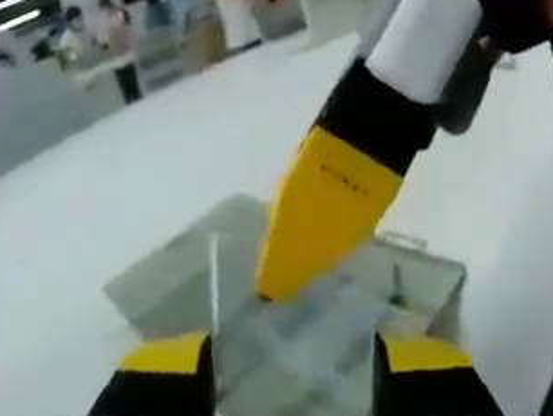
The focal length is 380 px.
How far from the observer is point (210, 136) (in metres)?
0.69

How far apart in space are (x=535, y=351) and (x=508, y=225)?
13.7 centimetres

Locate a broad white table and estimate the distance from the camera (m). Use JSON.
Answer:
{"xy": [53, 274], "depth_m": 0.430}

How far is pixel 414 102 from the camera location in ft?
0.30

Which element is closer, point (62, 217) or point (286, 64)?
point (62, 217)

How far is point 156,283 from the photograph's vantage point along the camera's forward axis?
315 mm

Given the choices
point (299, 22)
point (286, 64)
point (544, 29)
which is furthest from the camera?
point (299, 22)

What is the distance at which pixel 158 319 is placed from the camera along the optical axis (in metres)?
0.28

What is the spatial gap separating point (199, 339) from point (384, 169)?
0.226 feet

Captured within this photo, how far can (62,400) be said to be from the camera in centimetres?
26.2

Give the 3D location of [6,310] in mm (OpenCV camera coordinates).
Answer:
(-338, 137, 383)

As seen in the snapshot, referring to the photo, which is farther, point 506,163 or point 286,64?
point 286,64

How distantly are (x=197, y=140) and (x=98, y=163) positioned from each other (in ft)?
0.76

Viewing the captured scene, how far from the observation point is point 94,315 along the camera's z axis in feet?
1.15

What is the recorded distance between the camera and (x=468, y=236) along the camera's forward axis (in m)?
0.31

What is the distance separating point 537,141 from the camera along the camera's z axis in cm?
39.5

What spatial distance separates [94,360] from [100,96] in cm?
117.6

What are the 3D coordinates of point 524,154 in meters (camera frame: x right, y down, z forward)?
(0.294, -0.057, 0.383)
